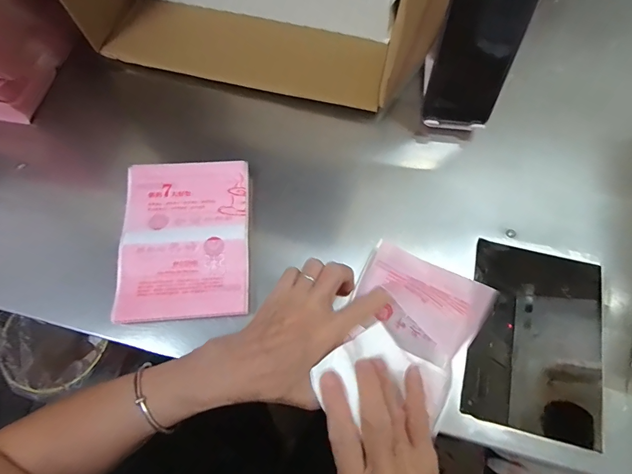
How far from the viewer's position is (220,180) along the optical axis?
1.312 ft

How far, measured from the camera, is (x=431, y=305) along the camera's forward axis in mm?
337

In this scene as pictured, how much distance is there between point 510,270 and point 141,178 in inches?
19.19

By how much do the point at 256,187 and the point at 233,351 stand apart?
0.513m

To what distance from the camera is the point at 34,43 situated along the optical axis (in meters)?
0.427

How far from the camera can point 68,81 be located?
1.544 ft

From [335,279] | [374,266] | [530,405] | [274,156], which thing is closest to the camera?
[335,279]

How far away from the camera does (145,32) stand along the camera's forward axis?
0.474 meters

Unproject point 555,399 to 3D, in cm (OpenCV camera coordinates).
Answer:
(29.5, 20.0, 45.9)

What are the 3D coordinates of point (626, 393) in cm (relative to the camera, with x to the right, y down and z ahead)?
(28.5, 14.4, 34.3)

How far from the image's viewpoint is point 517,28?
0.354m

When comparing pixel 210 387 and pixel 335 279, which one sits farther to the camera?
pixel 335 279

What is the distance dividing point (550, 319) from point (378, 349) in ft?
0.994

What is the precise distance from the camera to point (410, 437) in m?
0.277

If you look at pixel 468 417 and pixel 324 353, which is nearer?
pixel 324 353

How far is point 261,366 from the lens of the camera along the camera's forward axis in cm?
28.7

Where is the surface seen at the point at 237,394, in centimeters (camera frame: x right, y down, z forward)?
(-6.0, 12.0, 28.4)

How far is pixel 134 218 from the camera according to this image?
1.254ft

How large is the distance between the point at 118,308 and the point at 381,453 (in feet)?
0.862

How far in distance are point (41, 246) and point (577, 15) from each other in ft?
3.522

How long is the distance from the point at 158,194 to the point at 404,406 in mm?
312

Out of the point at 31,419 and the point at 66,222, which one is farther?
the point at 66,222

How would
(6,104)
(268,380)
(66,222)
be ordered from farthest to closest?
(66,222), (6,104), (268,380)
